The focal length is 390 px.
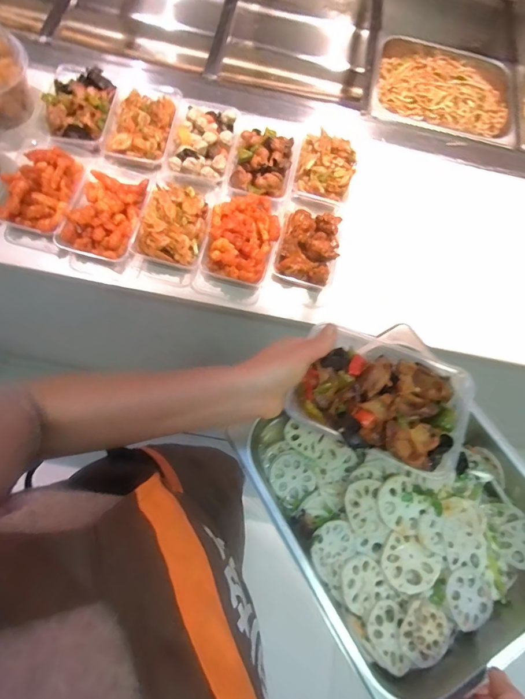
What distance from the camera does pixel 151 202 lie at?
634mm

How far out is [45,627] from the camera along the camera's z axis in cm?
17.1

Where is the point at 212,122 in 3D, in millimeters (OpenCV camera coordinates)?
(-92, -421, 717)

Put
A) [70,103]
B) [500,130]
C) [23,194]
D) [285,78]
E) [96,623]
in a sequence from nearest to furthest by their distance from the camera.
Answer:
[96,623] < [23,194] < [70,103] < [500,130] < [285,78]

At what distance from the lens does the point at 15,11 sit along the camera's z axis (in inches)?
45.23

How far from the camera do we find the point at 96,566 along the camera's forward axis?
0.682 ft

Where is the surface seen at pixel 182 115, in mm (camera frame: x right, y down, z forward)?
(-146, -429, 710)

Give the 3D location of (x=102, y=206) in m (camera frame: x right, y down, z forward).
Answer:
(-0.253, -0.226, 0.612)

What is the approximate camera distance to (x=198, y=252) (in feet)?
2.062

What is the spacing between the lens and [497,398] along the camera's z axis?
137.9cm

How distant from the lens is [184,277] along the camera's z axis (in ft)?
2.087

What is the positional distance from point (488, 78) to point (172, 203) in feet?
3.012

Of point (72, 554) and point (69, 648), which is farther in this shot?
point (72, 554)

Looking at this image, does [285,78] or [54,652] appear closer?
[54,652]

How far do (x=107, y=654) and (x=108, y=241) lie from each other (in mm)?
559

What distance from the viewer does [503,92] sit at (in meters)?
0.958

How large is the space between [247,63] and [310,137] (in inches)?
21.37

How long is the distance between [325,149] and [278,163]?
0.101 meters

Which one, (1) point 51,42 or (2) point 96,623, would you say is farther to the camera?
(1) point 51,42

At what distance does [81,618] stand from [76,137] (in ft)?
2.432

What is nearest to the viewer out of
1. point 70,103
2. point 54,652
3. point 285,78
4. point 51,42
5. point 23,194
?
point 54,652

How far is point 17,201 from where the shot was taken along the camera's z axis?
605 mm

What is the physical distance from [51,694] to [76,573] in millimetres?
48
